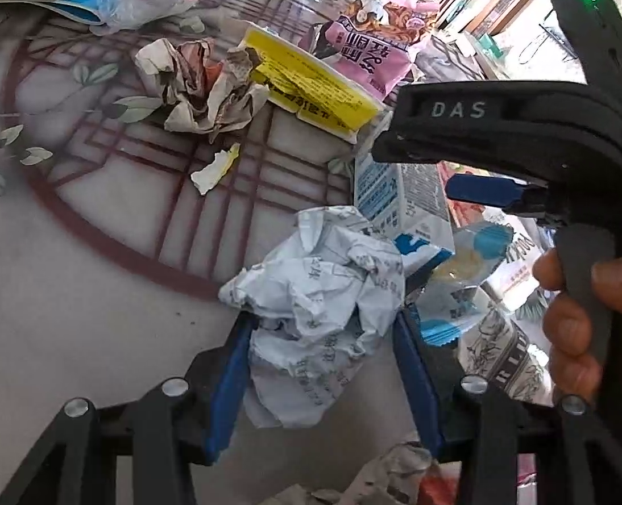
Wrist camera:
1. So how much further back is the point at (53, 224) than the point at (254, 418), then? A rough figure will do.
2cm
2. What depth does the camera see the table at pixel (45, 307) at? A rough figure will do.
12cm
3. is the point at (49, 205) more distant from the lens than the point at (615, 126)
Yes
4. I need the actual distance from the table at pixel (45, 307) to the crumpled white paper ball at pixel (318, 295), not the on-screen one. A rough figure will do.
12cm
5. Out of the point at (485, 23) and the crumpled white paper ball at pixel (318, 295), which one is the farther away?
The point at (485, 23)
